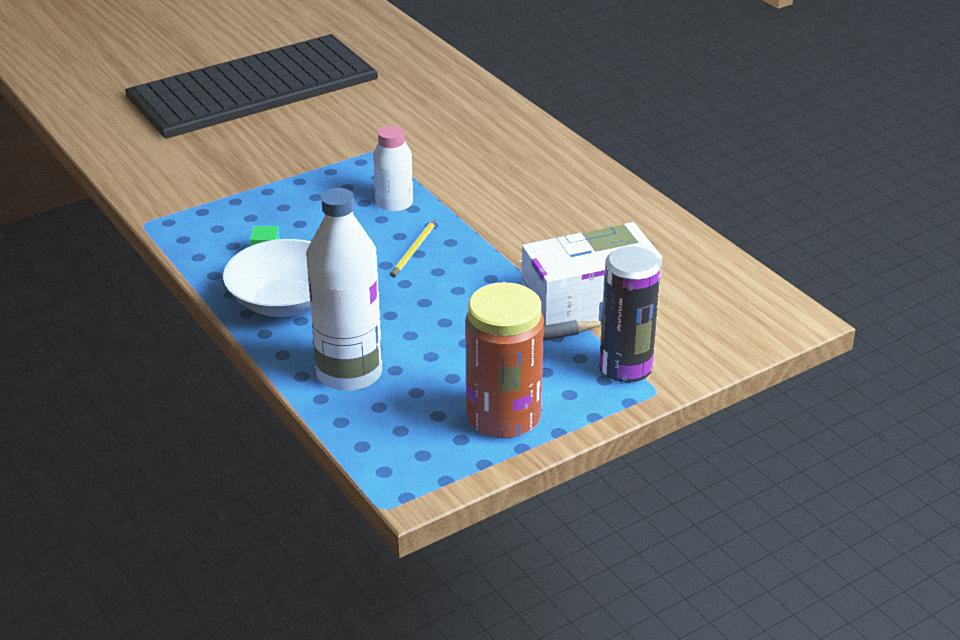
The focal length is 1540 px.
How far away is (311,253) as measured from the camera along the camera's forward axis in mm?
1441

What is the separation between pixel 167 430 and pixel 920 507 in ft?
3.83

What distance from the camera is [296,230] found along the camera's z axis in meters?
1.74

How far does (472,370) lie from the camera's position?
141.8 centimetres

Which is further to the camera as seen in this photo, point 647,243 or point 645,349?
point 647,243

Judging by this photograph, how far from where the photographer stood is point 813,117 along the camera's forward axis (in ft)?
10.68

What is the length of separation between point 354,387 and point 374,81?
64.6cm

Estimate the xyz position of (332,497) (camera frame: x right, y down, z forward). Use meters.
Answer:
(-0.222, 0.267, 2.320)

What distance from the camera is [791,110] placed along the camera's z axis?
3279 mm

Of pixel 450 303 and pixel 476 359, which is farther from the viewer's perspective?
pixel 450 303

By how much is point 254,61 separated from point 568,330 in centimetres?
70.7

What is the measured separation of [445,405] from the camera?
4.902ft

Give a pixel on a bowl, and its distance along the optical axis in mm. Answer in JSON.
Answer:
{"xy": [271, 277], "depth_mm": 1658}

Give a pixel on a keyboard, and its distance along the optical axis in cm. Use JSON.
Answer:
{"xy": [249, 85], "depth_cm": 199.2}

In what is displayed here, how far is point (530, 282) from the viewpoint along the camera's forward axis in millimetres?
1599

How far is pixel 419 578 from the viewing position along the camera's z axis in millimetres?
2185

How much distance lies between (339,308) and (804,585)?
39.61 inches

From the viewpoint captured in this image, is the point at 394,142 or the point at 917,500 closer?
the point at 394,142

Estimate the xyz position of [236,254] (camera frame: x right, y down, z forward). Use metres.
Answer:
(-0.260, -0.070, 1.641)
